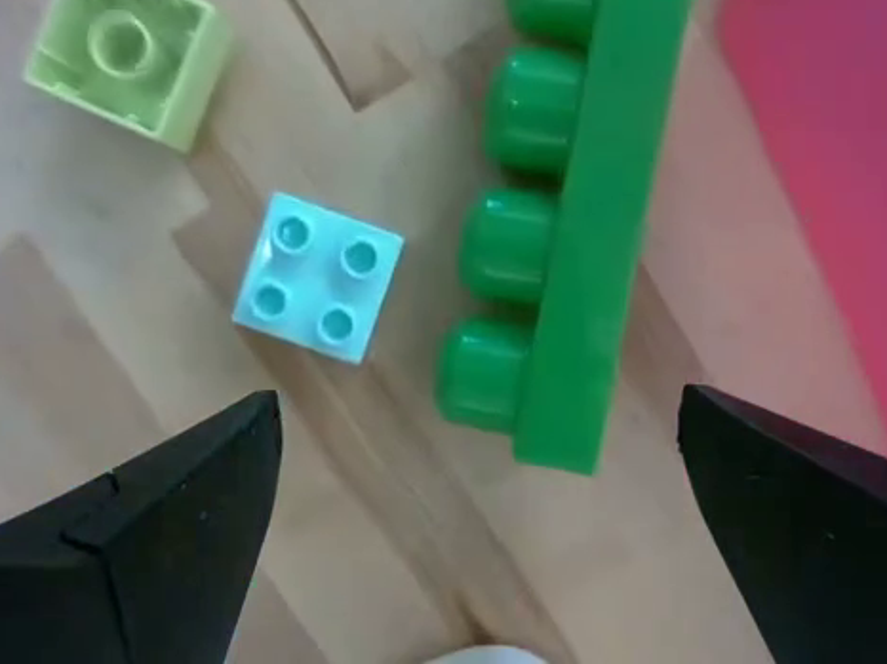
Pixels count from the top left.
Sweeping your eyes across this photo in one direction, from which side, left or right, should you start so that the lime block at (126, 46) is seen before the green bar?
(a) left
(b) right
(a)
Treated as a south-up map, would the lime block at (126, 46) lie to the south of the green bar?
(a) no
(b) yes
(b)
To swap the pale blue block at (316, 278) and the green bar, which way should someone at the camera slide the green bar, left or right?
(a) left
(b) right
(a)
Which way should the wrist camera pan, left or right, to bring the lime block at (126, 46) to the middle of the image?
(a) right
(b) left
(b)
